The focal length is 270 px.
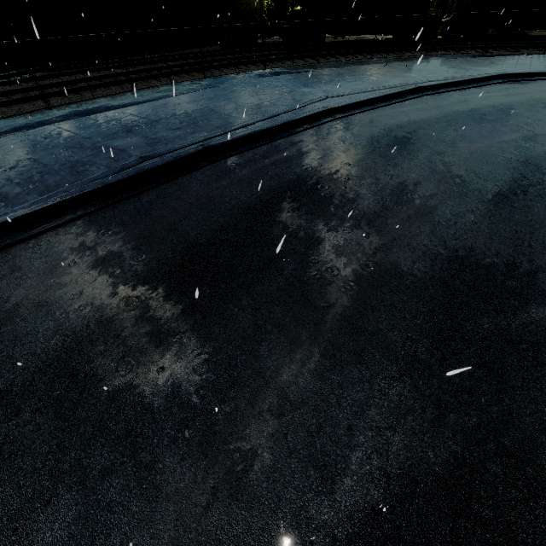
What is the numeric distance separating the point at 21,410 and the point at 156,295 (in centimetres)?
183

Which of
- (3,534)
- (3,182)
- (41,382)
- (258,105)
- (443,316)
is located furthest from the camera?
(258,105)

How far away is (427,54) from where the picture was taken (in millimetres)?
19266

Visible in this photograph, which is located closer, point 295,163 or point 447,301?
point 447,301

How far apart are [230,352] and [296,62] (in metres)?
20.7

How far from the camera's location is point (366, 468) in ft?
8.00

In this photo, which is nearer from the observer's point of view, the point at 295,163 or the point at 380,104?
the point at 295,163

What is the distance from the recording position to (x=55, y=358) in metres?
3.28

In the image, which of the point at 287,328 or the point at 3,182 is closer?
the point at 287,328

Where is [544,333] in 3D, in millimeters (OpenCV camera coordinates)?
(3342, 750, 3357)

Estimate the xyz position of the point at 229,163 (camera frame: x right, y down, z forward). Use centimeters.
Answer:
(-116, -288, 718)

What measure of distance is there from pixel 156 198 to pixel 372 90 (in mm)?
10529

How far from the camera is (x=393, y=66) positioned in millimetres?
15586

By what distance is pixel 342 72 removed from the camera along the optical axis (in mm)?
14430

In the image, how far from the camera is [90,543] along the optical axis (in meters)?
2.14

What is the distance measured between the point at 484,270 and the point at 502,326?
3.49 feet

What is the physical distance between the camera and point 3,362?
10.7ft

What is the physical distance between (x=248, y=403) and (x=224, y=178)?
5.25 metres

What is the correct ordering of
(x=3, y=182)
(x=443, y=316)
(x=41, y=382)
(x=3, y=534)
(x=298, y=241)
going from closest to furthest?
1. (x=3, y=534)
2. (x=41, y=382)
3. (x=443, y=316)
4. (x=298, y=241)
5. (x=3, y=182)

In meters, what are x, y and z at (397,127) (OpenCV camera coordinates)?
(4.03, -4.72, 8.86)

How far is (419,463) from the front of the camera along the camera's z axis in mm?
2455

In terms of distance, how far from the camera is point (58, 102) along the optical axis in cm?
1144

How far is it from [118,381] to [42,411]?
0.74 m
